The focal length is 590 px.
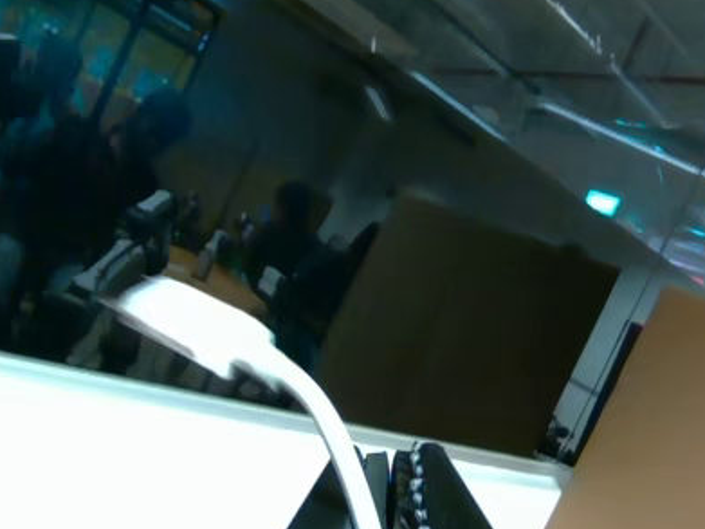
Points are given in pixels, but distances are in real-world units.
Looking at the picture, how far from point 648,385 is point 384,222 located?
0.582 meters

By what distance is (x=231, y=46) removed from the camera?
579 mm

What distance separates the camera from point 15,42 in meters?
0.494

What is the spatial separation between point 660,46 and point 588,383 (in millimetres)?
588

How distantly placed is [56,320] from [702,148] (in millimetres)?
1062

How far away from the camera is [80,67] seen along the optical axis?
52.2 centimetres

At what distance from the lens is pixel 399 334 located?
0.794 m

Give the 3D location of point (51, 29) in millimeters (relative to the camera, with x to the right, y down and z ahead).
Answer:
(-250, -196, 504)

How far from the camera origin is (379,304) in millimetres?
760

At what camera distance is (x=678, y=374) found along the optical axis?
930 mm

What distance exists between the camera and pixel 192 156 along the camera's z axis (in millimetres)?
592

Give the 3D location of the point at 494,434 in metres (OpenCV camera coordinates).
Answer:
(0.239, 0.283, 0.962)

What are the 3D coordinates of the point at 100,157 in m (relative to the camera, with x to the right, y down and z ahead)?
(-0.230, -0.098, 0.552)

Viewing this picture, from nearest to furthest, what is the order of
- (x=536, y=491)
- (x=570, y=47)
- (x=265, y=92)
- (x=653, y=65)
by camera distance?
1. (x=265, y=92)
2. (x=570, y=47)
3. (x=653, y=65)
4. (x=536, y=491)

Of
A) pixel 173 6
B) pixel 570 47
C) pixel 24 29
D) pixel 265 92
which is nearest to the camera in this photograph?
pixel 24 29

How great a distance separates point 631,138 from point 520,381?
0.436m

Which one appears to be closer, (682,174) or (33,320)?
(33,320)

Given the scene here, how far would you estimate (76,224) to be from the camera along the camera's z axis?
0.558 metres

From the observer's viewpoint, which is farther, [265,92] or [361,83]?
[361,83]

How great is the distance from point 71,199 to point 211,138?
14.2 centimetres

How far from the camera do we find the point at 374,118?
26.73 inches

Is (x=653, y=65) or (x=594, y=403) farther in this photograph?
(x=594, y=403)

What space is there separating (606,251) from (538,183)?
0.227 meters
